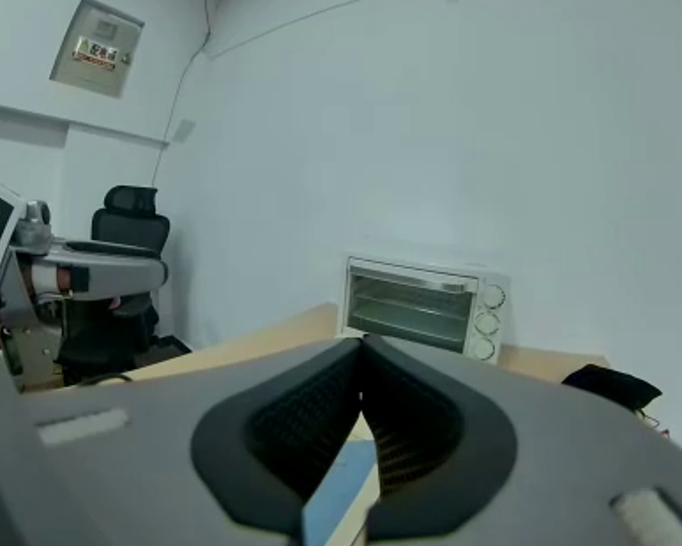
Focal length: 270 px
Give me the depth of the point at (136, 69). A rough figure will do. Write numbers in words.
Forty-five inches.
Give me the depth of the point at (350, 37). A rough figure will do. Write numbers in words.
Thirty-four inches.
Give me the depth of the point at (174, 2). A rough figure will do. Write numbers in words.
Forty-three inches.
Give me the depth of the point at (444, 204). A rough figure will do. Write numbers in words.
Thirty-two inches.
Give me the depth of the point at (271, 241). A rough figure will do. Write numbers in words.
Forty-eight inches.
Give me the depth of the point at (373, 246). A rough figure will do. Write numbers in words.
Thirty-eight inches.
